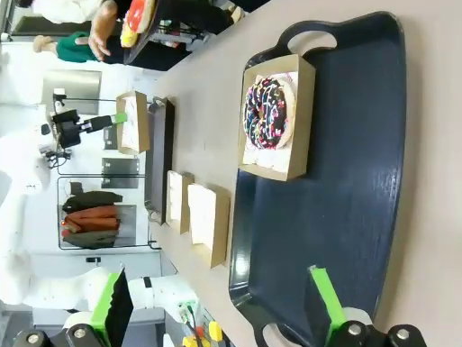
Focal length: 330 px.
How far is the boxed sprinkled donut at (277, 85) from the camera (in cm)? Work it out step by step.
True span ~ 15.1 cm
Edge pixels: (271, 179), (280, 57)
Span in the image = sqrt((280 - 271)**2 + (179 - 57)**2) = 122 px
Depth = focal length * true span / span in the image = 330 * 15.1 / 122 = 40.8 cm
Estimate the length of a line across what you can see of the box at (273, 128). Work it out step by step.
True span ~ 15.0 cm
Edge pixels: (269, 177), (281, 57)
Span in the image = sqrt((281 - 269)**2 + (177 - 57)**2) = 121 px
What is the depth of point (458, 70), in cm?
19.4
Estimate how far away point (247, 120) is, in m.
0.432
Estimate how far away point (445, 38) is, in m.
0.201
